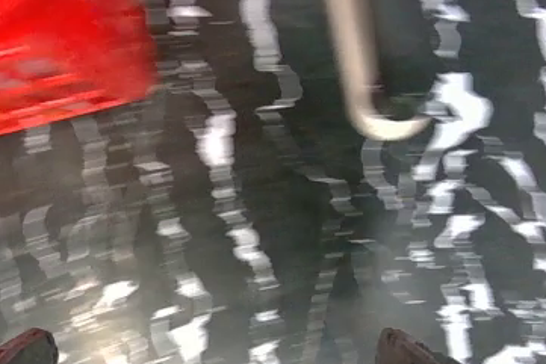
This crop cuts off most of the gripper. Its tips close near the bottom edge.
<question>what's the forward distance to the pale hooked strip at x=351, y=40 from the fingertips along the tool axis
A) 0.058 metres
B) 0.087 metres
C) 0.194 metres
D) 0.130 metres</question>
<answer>C) 0.194 metres</answer>
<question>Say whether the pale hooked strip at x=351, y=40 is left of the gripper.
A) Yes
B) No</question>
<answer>B) No</answer>
